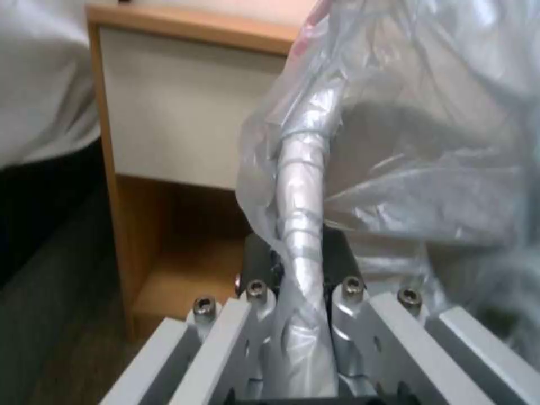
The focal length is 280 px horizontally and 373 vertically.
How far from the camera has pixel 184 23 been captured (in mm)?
323

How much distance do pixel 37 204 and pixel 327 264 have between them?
471 millimetres

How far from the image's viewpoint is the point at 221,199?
769 millimetres

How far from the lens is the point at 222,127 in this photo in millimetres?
378

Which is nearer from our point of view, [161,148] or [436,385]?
[436,385]

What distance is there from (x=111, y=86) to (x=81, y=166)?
0.668 ft

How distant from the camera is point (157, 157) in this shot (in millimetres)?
394

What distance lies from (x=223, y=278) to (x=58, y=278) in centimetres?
30.3

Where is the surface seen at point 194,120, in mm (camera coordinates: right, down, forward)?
(-102, -87, 374)

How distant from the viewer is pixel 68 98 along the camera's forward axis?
39.3 cm

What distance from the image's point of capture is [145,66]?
1.146ft

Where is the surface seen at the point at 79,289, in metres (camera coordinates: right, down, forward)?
(-0.397, 0.131, 0.568)

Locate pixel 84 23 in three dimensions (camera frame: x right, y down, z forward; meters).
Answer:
(-0.282, -0.208, 0.414)

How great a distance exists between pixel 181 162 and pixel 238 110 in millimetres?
102

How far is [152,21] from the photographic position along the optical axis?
1.053 feet

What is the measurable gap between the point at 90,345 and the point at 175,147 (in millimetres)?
360

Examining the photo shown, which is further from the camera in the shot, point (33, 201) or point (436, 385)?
point (33, 201)

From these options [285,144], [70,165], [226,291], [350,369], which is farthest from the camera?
[226,291]

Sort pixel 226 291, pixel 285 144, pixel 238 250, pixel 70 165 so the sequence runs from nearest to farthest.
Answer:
1. pixel 285 144
2. pixel 70 165
3. pixel 226 291
4. pixel 238 250

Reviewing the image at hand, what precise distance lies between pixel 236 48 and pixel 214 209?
0.474 m

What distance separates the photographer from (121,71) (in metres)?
0.352

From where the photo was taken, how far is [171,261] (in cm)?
61.5

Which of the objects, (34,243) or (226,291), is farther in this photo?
(226,291)
